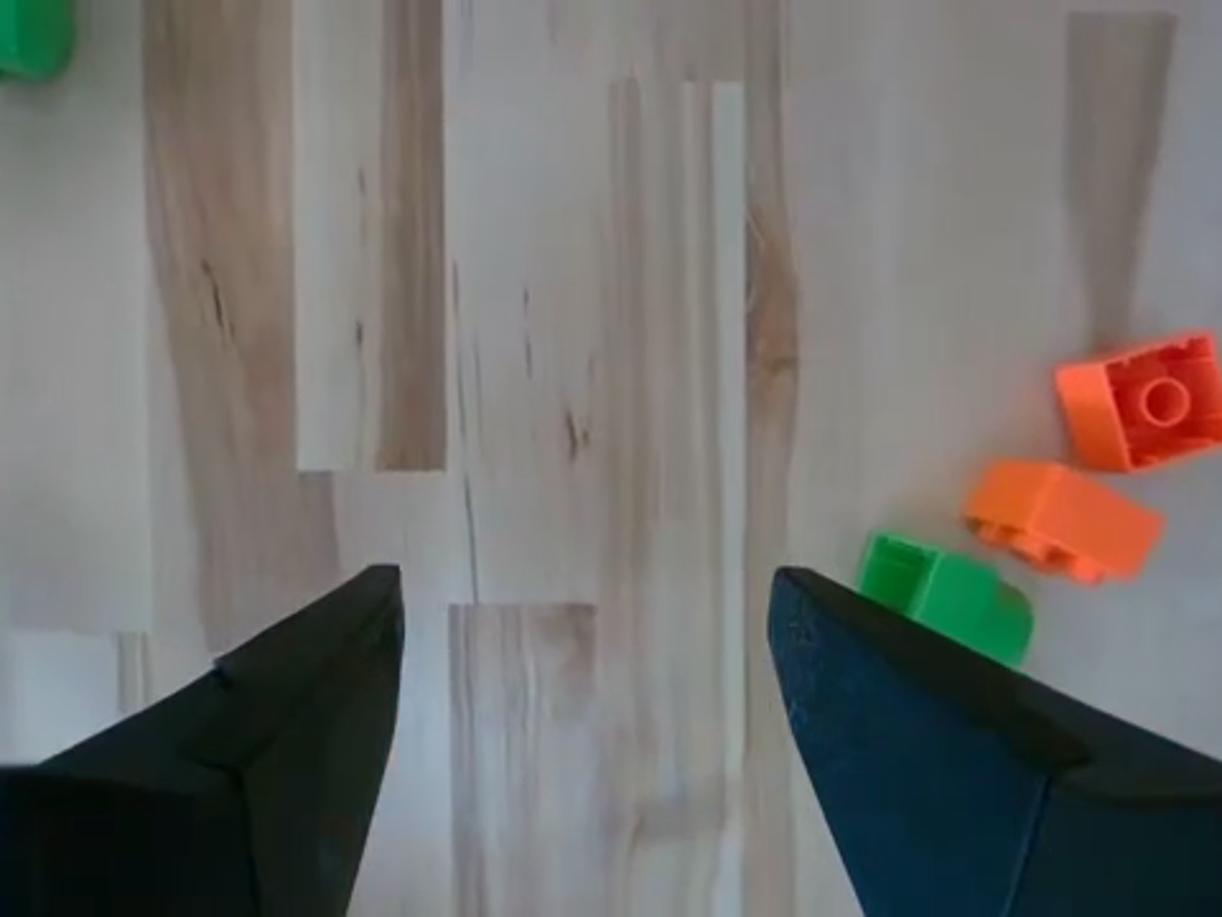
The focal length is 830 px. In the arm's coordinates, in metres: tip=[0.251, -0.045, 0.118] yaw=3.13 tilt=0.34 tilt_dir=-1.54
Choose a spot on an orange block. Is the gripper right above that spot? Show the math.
Orange block: pixel (1062, 518)
Spot straight below the gripper: (570, 527)
Offset right in the image ≈ 0.127 m
Offset up in the image ≈ 0.004 m
Image right, in the arm's axes = (cos(yaw), sin(yaw)) = (cos(3.13), sin(3.13)) = (-1.000, 0.012)
Image up, in the arm's axes = (-sin(yaw), cos(yaw)) = (-0.012, -1.000)
Move = offset right × image right + offset up × image up = 0.127 × (-1.000, 0.012) + 0.004 × (-0.012, -1.000) = (-0.127, -0.002) m
Goal = tip + move = (0.251, -0.045) + (-0.127, -0.002) = (0.124, -0.047) m
Distance to move = √((-0.127)² + (-0.002)²) = 0.127 m
Lined up (within 0.02 m)? 0.127 ≥ 0.02, so no
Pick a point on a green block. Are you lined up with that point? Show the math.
Green block: pixel (948, 594)
Spot straight below the gripper: (570, 527)
Offset right in the image ≈ 0.098 m
Offset up in the image ≈ -0.016 m
Image right, in the arm's axes = (cos(yaw), sin(yaw)) = (cos(3.13), sin(3.13)) = (-1.000, 0.012)
Image up, in the arm's axes = (-sin(yaw), cos(yaw)) = (-0.012, -1.000)
Move = offset right × image right + offset up × image up = 0.098 × (-1.000, 0.012) + (-0.016) × (-0.012, -1.000) = (-0.098, 0.017) m
Goal = tip + move = (0.251, -0.045) + (-0.098, 0.017) = (0.153, -0.028) m
Distance to move = √((-0.098)² + 0.017²) = 0.099 m
Lined up (within 0.02 m)? 0.099 ≥ 0.02, so no
